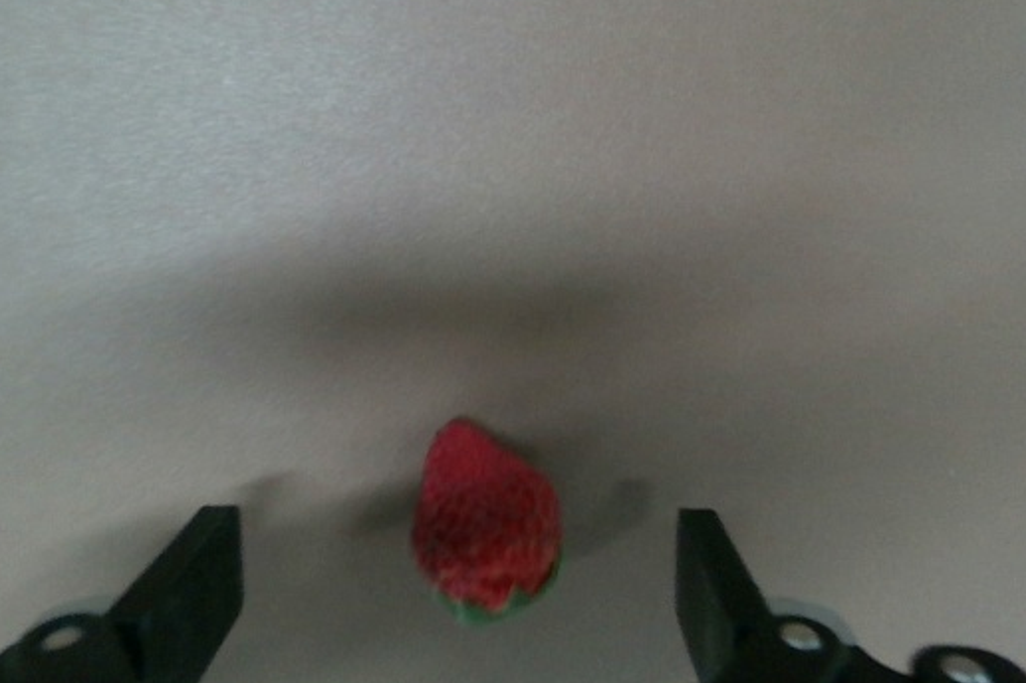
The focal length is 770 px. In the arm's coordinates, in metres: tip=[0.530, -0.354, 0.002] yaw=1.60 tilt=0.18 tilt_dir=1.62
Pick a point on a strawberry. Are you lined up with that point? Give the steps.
Strawberry: at (487, 521)
Where the gripper would land: (459, 527)
Gap right in the picture ≈ 0.003 m
Gap up in the picture ≈ 0.008 m
Picture right, in the arm's axes = (cos(yaw), sin(yaw)) = (cos(1.60), sin(1.60)) = (-0.029, 1.000)
Picture up, in the arm's axes = (-sin(yaw), cos(yaw)) = (-1.000, -0.029)
Move = gap right * picture right + gap up * picture up = 0.003 * (-0.029, 1.000) + 0.008 * (-1.000, -0.029) = (-0.008, 0.003) m
Target = tip + move = (0.530, -0.354) + (-0.008, 0.003) = (0.522, -0.351) m
Length of the move = sqrt((-0.008)^2 + 0.003^2) = 0.009 m
Lined up (within 0.02 m)? 0.009 < 0.02, so yes
